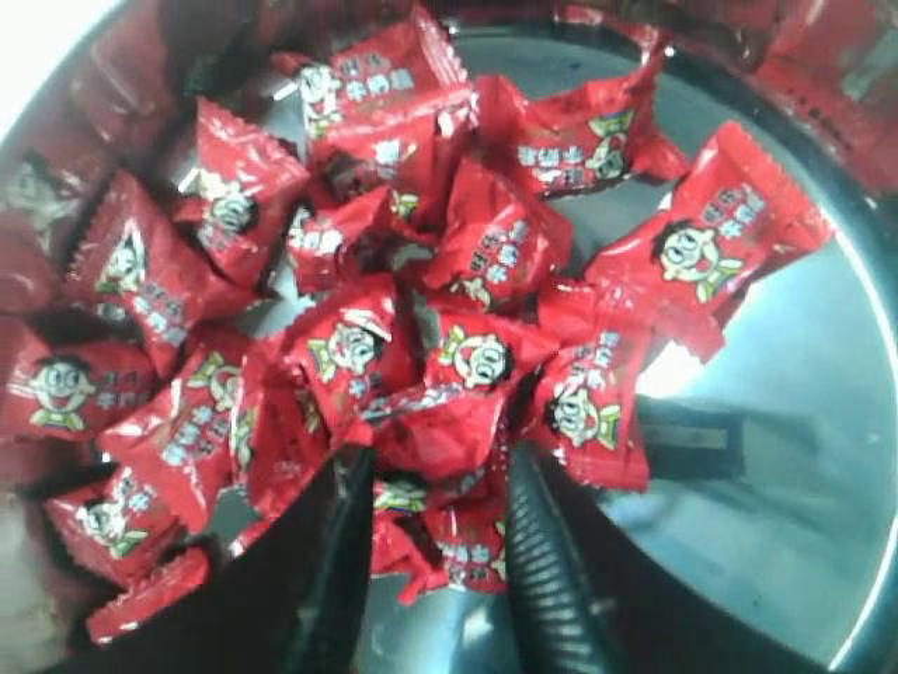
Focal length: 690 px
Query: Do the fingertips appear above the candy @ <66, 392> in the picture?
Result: no
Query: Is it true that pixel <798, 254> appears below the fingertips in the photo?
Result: no
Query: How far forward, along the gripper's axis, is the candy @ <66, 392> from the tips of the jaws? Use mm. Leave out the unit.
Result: 32
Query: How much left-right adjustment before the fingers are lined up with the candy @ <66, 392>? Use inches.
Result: 3.2 left
